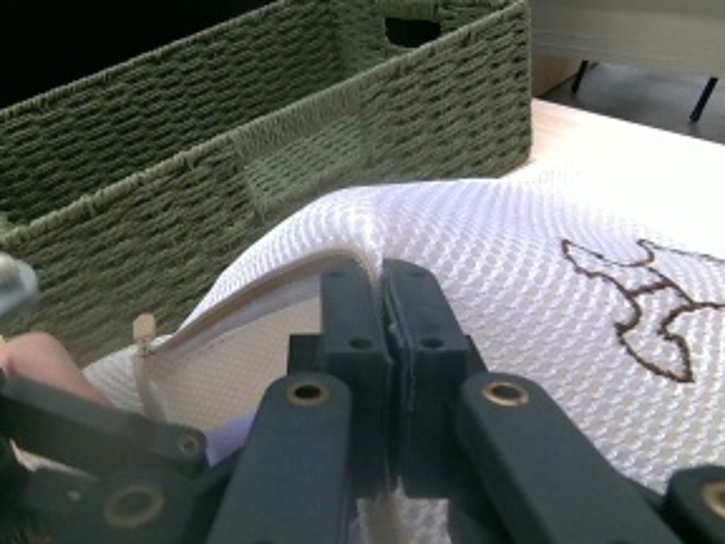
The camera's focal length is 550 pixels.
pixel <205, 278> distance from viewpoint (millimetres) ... 315
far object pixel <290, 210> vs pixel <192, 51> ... pixel <192, 51>
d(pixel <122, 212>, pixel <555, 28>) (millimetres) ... 1556
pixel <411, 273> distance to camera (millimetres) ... 111
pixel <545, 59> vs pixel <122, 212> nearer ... pixel <122, 212>
